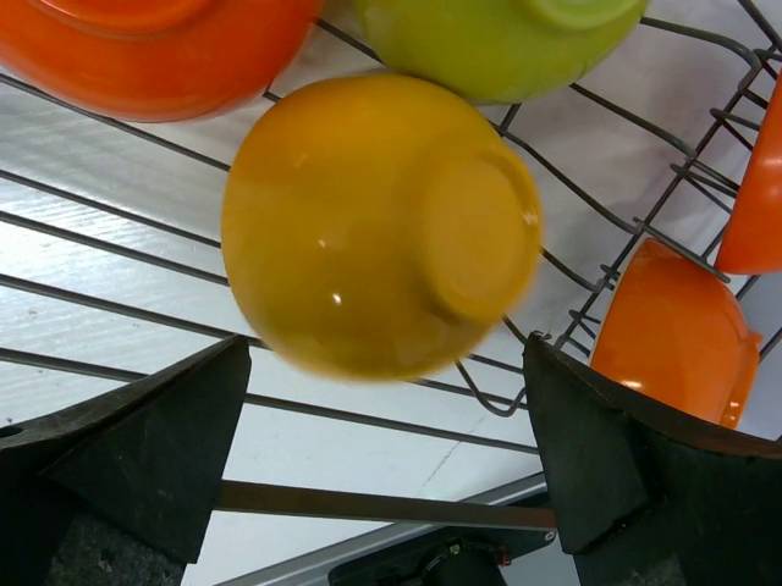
what's the forward distance to the red-orange bowl at (131, 60) from the fingertips along the approach axis
Give it in inches. Round it.
1 in
the lime green bowl at (506, 51) less than 5 in from the end effector fingertips
[A] No [B] Yes
B
to reach the red-orange bowl at (131, 60) do the jaws go right?
[A] Yes [B] No
B
